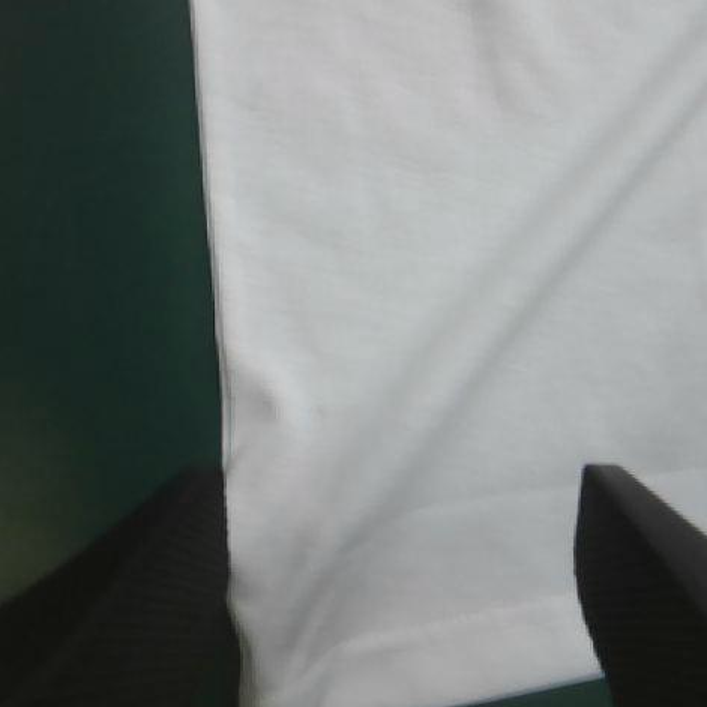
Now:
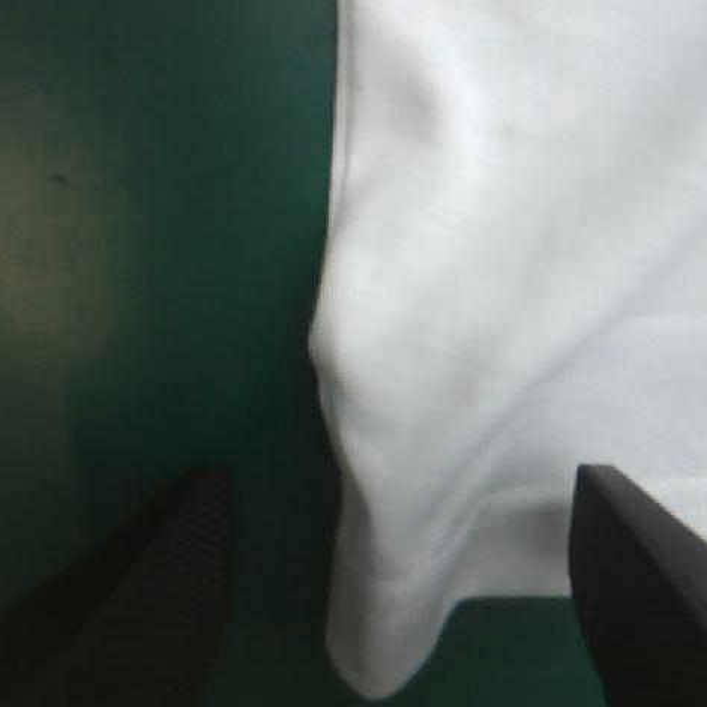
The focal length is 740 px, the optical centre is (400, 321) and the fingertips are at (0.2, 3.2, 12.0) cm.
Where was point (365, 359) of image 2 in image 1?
[244, 553]
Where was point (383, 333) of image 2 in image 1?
[255, 537]
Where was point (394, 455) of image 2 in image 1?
[262, 608]
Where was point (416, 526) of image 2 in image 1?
[282, 655]
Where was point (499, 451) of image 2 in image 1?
[329, 599]
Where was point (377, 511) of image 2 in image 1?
[255, 646]
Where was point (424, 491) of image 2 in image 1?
[282, 628]
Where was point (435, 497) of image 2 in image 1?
[291, 633]
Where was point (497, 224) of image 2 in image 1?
[317, 462]
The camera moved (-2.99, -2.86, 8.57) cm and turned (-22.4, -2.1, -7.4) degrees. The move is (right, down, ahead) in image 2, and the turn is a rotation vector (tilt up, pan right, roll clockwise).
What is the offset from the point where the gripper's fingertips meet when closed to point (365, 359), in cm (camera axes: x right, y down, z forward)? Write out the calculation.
Match in image 1: (244, 553)
Lens distortion: small
Without the rotation = (244, 553) rotated by (22.4, 2.1, 7.4) degrees = (269, 237)
Parallax in y = 237 - 359 = -122 px
Pixels from centre = 237 - 321 = -84 px
Depth = (focal length * move down - pixels from centre * move ahead) / parallax = (740 * (-2.86) - (-84) * 8.57) / (-122) = (-2116.4 - (-719.88)) / (-122) = -1396.52 / (-122) = 11.4 cm
Right of the camera = (x - centre x) * depth / focal length = (365 - 400) * 11.4 / 740 = -0.5 cm
Down from the camera = (y - centre y) * depth / focal length = (359 - 321) * 11.4 / 740 = 0.6 cm
From the fingertips = (right, down, depth) - fingertips = (-0.5, 0.6, 11.4) - (0.2, 3.2, 12.0) = (-0.7, -2.6, -0.6) cm
Would closing now pinch that exact spot? no
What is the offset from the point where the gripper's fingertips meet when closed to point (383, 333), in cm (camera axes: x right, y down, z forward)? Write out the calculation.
Match in image 1: (255, 537)
Lens distortion: small
Without the rotation = (255, 537) rotated by (22.4, 2.1, 7.4) degrees = (280, 224)
Parallax in y = 224 - 333 = -109 px
Pixels from centre = 224 - 321 = -97 px
Depth = (focal length * move down - pixels from centre * move ahead) / parallax = (740 * (-2.86) - (-97) * 8.57) / (-109) = (-2116.4 - (-831.29)) / (-109) = -1285.11 / (-109) = 11.8 cm
Right of the camera = (x - centre x) * depth / focal length = (383 - 400) * 11.8 / 740 = -0.3 cm
Down from the camera = (y - centre y) * depth / focal length = (333 - 321) * 11.8 / 740 = 0.2 cm
From the fingertips = (right, down, depth) - fingertips = (-0.3, 0.2, 11.8) - (0.2, 3.2, 12.0) = (-0.5, -3.0, -0.2) cm
Would closing now pinch that exact spot? no
